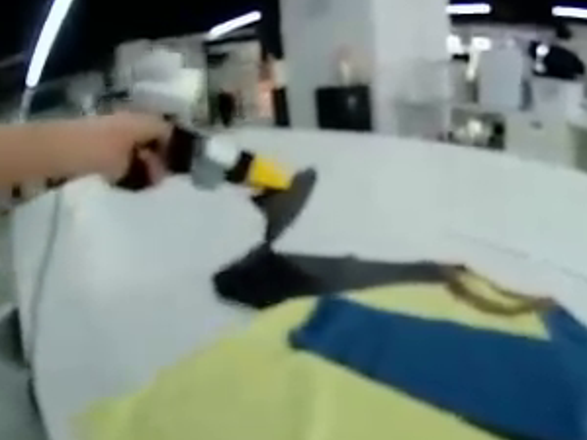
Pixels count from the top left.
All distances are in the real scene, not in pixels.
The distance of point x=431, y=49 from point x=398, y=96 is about 1.9ft.
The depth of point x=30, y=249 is 2.7ft.
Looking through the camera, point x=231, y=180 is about 1.3ft away.
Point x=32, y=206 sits 4.3ft from the camera.
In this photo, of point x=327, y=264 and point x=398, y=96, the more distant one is point x=398, y=96.
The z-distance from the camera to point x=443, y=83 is 8.2ft.
